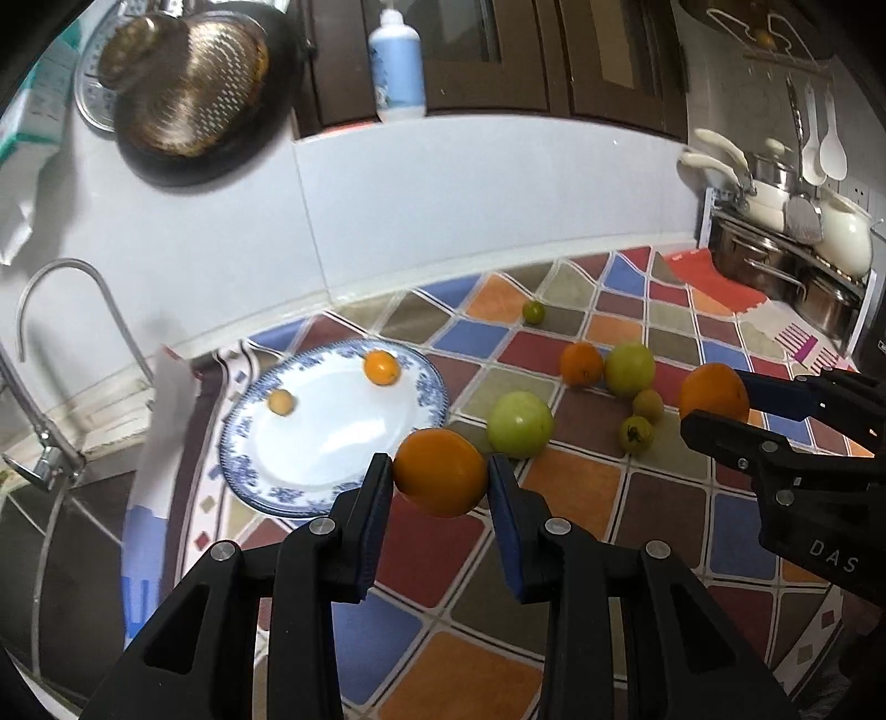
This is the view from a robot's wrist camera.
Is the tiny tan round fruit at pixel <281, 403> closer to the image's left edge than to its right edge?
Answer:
yes
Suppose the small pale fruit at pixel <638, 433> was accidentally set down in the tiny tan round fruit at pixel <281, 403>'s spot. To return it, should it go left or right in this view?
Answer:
right
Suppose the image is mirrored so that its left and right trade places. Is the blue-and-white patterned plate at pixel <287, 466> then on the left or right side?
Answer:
right
